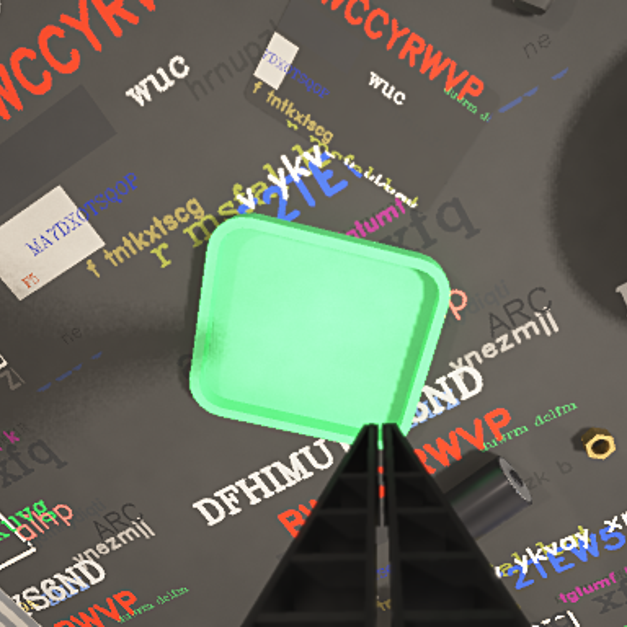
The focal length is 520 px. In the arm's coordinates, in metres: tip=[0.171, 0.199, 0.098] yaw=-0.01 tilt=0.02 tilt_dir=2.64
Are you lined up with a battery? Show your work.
Battery: at (489, 497)
Spot straight below the gripper: (380, 321)
Gap right in the image: about 0.049 m
Gap up in the image: about -0.079 m
Image right, in the arm's axes = (cos(yaw), sin(yaw)) = (cos(-0.01), sin(-0.01)) = (1.000, -0.010)
Image up, in the arm's axes = (-sin(yaw), cos(yaw)) = (0.010, 1.000)
Move = gap right * image right + gap up * image up = 0.049 * (1.000, -0.010) + (-0.079) * (0.010, 1.000) = (0.048, -0.079) m
Target = tip + move = (0.171, 0.199) + (0.048, -0.079) = (0.219, 0.120) m
Distance to move = sqrt(0.048^2 + (-0.079)^2) = 0.092 m
Lined up (within 0.02 m)? 0.092 >= 0.02, so no
